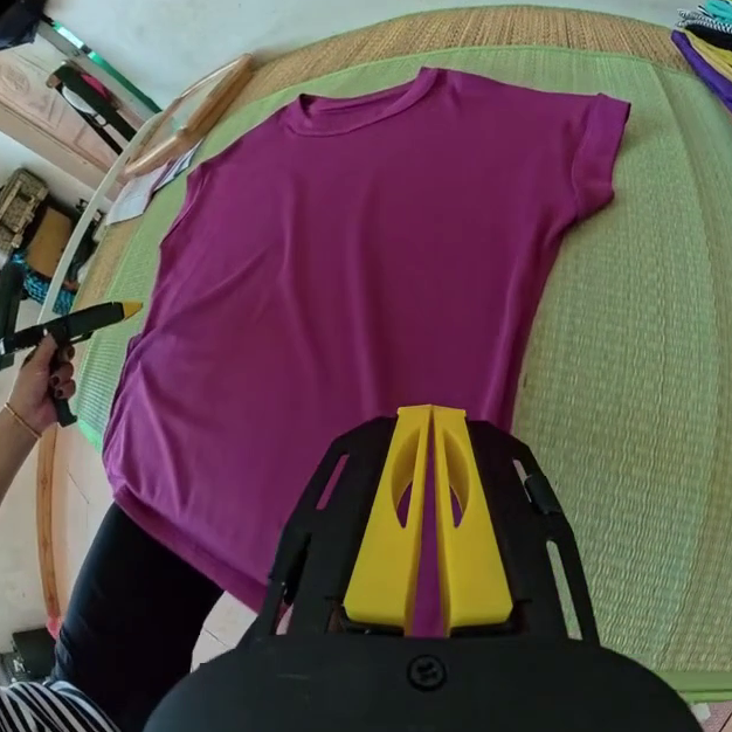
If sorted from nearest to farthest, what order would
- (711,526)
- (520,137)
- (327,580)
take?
(327,580) < (711,526) < (520,137)

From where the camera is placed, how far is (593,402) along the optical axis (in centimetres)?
20.6

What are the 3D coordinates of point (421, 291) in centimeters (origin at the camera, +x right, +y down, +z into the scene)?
(5.0, -6.9, 29.7)

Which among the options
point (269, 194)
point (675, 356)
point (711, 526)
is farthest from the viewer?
point (269, 194)

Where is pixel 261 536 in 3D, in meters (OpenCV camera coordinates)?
(-0.110, 0.162, 0.290)

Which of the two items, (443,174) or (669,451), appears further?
(443,174)

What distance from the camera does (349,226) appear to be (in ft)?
1.197

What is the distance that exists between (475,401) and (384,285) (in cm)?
14.5

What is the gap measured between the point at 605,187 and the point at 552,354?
192mm

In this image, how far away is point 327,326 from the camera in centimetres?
32.9

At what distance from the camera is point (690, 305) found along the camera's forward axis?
183mm

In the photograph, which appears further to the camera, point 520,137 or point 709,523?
point 520,137

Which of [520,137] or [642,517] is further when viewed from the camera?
[520,137]

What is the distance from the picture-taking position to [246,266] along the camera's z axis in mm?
427

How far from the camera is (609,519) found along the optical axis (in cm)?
17.2

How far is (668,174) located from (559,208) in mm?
147

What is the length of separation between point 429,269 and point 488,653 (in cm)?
30.2

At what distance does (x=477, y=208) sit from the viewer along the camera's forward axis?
0.302 meters

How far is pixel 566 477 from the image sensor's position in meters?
0.198

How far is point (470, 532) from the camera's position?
6.6cm

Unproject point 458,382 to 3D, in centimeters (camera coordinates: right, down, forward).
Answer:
(7.4, 1.3, 25.5)

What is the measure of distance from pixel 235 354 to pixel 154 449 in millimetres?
183

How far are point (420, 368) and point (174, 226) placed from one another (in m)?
0.588
